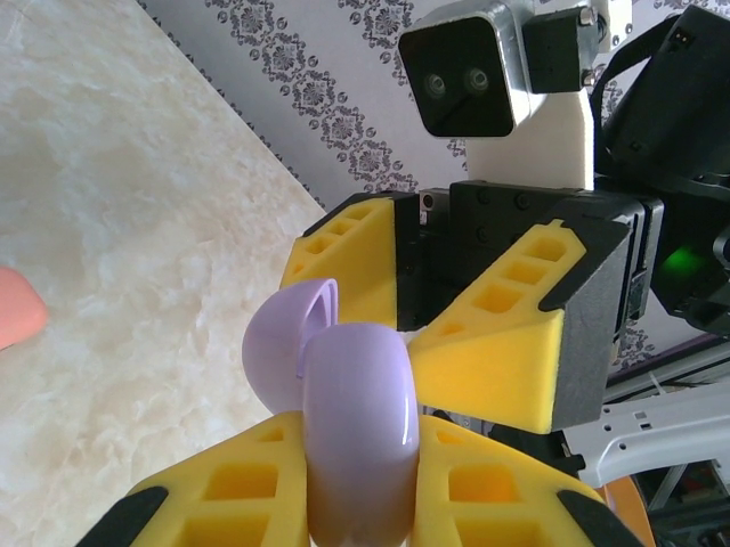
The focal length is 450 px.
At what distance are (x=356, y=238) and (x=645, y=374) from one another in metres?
0.737

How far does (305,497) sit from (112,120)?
0.432 m

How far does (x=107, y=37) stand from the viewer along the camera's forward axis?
45.3 centimetres

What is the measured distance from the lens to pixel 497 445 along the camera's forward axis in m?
0.076

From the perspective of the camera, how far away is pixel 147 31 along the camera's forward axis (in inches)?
20.24

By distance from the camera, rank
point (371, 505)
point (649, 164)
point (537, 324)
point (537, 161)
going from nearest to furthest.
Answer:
point (371, 505), point (537, 324), point (537, 161), point (649, 164)

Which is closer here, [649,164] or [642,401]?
[649,164]

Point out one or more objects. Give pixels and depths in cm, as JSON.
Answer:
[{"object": "case", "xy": [356, 421], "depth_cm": 7.0}]

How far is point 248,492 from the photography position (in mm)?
72

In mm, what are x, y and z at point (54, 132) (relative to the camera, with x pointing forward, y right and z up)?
(343, -235, 112)

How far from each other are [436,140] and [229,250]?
1.086 feet

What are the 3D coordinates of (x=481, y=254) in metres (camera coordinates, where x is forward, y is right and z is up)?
(0.180, 0.050, 0.009)

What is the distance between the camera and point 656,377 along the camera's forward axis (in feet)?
2.317

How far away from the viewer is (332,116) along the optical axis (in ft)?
2.035

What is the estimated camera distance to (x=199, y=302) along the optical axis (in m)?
0.369

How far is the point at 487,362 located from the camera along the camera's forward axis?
10.7 cm

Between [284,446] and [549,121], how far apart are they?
13.8 cm

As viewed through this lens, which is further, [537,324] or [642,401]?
[642,401]
